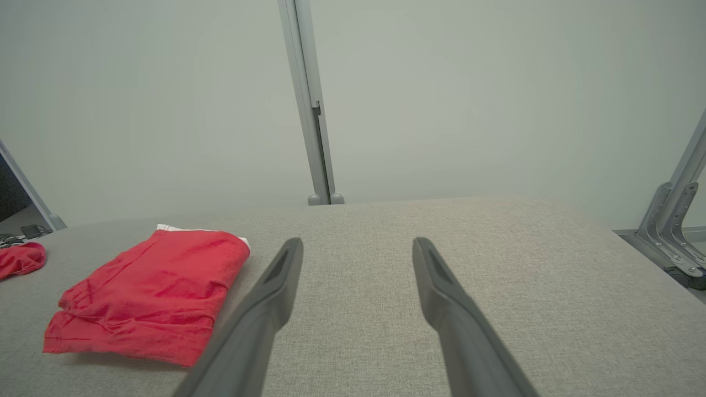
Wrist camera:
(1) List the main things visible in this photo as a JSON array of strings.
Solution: ["folded cloth item", "second piece of cloth at the left edge", "two gripper fingers", "fabric-like surface", "pale wall panels", "metal frame posts"]
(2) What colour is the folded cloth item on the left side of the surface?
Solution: Red
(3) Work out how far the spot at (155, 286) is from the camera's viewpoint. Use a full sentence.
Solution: The scene depth at the spot at (155, 286) is 10.5 inches.
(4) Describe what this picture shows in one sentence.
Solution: Two grey gripper fingers reach over a light grey-beige surface with a folded red cloth item on the left, another bit of red cloth at the left edge, and pale panels with metal posts behind.
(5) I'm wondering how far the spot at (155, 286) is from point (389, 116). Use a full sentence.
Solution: The estimated distance from the spot at (155, 286) to point (389, 116) is 24.5 inches.
